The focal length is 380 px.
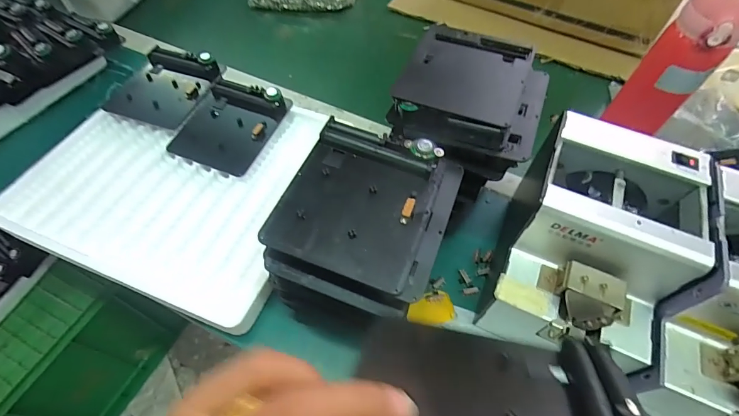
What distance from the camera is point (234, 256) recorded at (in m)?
0.40

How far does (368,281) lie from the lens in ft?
0.85

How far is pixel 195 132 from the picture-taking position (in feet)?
1.58

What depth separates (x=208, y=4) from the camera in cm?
73.6

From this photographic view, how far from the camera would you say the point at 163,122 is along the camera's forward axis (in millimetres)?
486

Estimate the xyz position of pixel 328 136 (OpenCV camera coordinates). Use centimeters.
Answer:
(-3.4, -6.0, 31.5)

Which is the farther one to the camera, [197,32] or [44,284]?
[44,284]

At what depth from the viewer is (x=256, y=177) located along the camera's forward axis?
0.45 meters

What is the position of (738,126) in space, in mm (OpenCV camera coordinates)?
(473, -104, 483)

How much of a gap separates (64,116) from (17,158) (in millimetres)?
82

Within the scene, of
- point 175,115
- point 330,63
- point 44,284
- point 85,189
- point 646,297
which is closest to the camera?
point 646,297

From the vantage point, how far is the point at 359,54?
0.64 m

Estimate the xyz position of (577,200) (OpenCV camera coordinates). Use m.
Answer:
(0.163, -0.006, 0.297)

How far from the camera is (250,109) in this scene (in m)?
0.49

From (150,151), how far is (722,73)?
78.4cm

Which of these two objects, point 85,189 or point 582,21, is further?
point 582,21

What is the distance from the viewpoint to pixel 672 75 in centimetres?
40.1

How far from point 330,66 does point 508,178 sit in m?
0.34

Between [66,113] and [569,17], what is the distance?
0.80 meters

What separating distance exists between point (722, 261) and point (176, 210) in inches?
19.29

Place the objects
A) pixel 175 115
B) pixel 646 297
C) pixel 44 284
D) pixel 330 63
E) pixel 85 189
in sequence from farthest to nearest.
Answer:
pixel 44 284, pixel 330 63, pixel 175 115, pixel 85 189, pixel 646 297

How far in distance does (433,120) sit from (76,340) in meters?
0.85

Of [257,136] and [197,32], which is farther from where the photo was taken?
[197,32]
